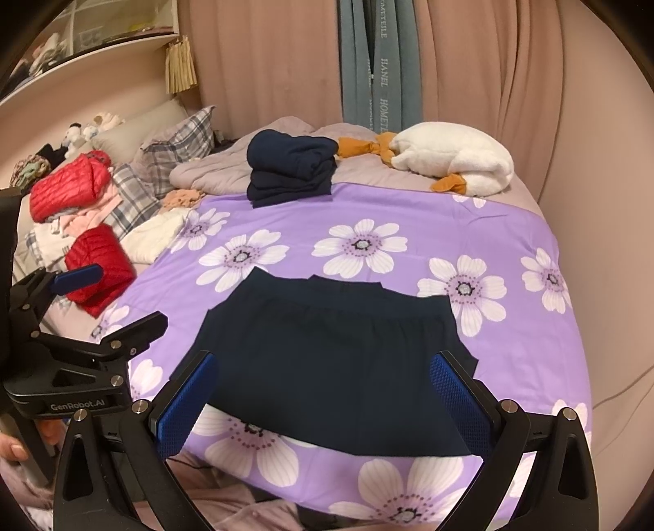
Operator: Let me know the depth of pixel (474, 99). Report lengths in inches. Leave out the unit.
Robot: 36
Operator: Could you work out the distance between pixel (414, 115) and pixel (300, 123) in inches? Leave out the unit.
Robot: 27
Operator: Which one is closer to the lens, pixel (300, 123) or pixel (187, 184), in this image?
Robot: pixel (187, 184)
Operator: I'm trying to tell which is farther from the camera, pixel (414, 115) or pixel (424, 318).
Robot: pixel (414, 115)
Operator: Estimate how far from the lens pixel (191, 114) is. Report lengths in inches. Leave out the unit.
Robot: 55
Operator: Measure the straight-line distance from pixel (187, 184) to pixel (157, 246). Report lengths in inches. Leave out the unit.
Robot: 16
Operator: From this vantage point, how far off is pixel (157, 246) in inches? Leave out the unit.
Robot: 28
